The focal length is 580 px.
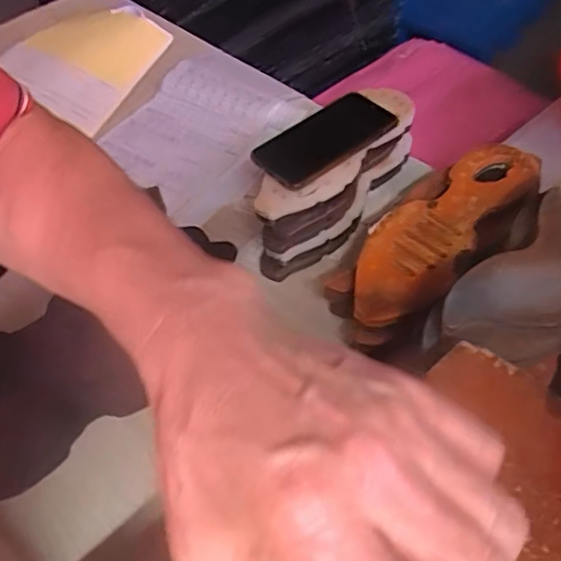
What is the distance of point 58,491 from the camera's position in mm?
552

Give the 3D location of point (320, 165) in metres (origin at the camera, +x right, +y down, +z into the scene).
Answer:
(0.043, -0.123, 0.625)

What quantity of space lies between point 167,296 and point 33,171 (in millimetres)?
109

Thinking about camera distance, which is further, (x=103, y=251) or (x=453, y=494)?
(x=103, y=251)

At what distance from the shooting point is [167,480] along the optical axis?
7.86 inches

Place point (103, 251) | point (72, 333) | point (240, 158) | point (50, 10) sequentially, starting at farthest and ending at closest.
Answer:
point (50, 10)
point (240, 158)
point (72, 333)
point (103, 251)

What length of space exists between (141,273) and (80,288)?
0.148 ft

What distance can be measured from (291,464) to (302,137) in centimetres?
53.5

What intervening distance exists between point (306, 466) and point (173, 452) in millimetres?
53

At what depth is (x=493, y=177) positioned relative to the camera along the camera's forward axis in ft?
2.189

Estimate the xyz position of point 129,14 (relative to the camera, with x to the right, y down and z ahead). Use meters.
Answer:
(-0.256, -0.453, 0.993)

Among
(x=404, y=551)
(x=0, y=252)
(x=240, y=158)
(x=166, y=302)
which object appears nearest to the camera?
(x=404, y=551)

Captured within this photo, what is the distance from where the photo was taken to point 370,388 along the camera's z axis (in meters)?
0.196

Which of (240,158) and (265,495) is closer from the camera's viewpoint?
(265,495)

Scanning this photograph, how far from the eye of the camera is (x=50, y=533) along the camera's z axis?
0.529 m

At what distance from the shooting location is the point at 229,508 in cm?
18.0

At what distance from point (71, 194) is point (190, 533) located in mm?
158

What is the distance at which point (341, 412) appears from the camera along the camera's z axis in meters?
0.184

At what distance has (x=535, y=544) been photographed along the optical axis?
0.325m

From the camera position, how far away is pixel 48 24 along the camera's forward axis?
1.068 metres

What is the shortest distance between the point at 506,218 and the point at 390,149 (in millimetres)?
164

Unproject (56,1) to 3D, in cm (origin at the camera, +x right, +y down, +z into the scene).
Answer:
(-41.1, -51.1, 106.9)
